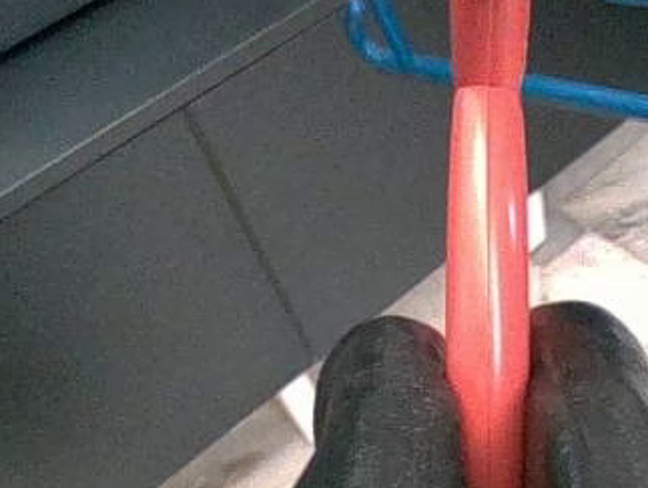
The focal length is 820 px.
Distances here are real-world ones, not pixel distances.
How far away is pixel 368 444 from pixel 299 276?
2.309 feet

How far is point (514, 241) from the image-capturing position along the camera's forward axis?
9.4 centimetres

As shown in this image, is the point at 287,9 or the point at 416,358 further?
the point at 287,9

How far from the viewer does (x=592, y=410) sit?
0.231ft

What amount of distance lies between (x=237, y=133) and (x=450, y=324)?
1.891ft

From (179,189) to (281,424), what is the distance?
1.604 ft

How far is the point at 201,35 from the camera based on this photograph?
0.650m

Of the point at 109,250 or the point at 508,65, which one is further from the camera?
the point at 109,250

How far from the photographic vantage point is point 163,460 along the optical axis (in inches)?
30.92

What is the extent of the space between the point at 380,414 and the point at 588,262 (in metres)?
1.074

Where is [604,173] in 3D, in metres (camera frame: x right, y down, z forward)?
(0.414, -0.104, 1.184)

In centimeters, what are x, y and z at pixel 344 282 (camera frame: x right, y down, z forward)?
(2.1, 3.8, 80.7)

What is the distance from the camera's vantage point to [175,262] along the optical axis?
680 mm

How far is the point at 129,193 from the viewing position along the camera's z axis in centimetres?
62.5

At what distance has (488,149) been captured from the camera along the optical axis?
99mm

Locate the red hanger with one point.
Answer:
(490, 179)

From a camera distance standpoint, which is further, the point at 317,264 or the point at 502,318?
the point at 317,264

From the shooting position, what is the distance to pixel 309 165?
709mm
